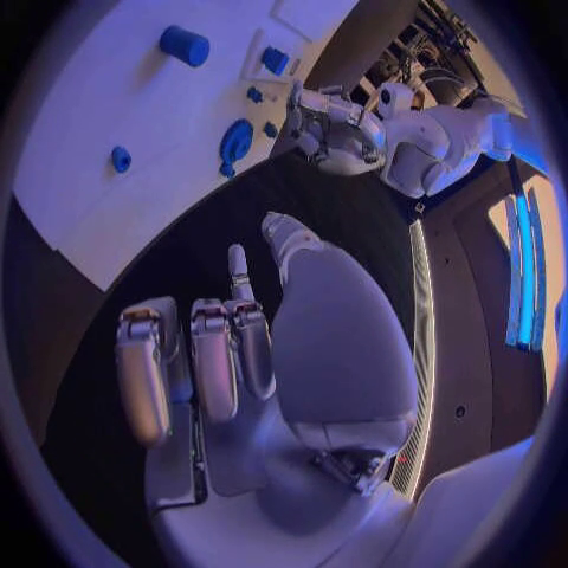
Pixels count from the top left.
(1) checking depth order, the surface at column 386, row 213 or the surface at column 387, row 260 nearer the camera?
Solution: surface at column 387, row 260
(2) checking depth order, the surface at column 410, row 321 or the surface at column 195, row 193 nearer the camera?
Solution: surface at column 195, row 193
(3) checking depth order, the surface at column 161, row 194 or the surface at column 369, row 245 nearer the camera?
Solution: surface at column 161, row 194
